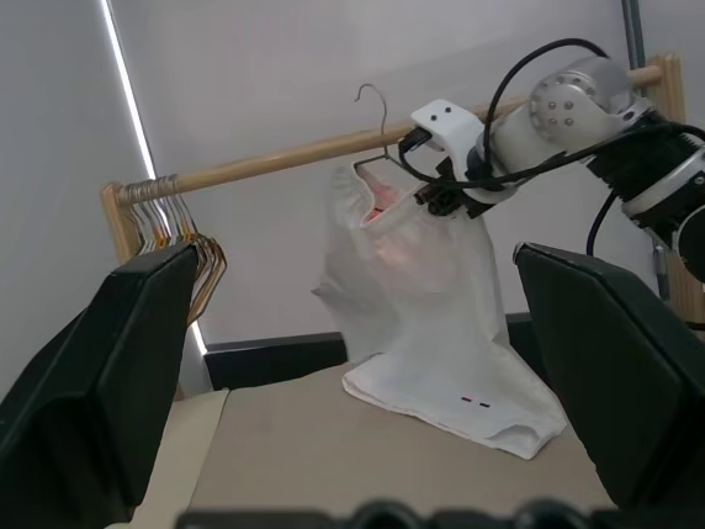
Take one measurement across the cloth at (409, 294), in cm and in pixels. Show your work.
Real span ≈ 33.8 cm
Opposite edges: (357, 169), (470, 439)
Span in pixels = √((470 - 357)² + (439 - 169)²) = 293 px
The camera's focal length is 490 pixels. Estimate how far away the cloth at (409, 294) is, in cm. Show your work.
Depth = focal length · real span / span in pixels = 490 · 33.8 / 293 = 56.5 cm
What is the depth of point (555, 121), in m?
0.354
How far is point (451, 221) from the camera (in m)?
0.518
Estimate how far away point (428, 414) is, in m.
0.530
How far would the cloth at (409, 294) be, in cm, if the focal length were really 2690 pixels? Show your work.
Depth = focal length · real span / span in pixels = 2690 · 33.8 / 293 = 310.3 cm
